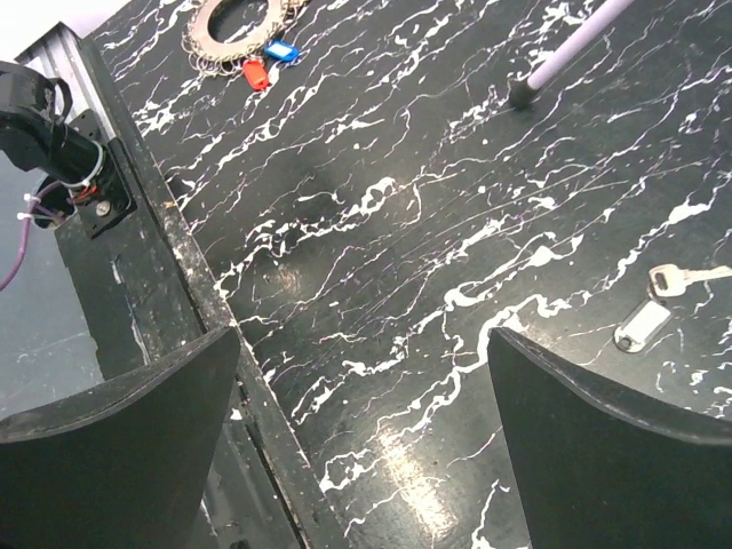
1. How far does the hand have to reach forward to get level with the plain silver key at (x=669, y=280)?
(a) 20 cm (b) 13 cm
(b) 13 cm
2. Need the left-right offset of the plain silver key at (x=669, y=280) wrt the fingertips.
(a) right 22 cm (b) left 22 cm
(a) right 22 cm
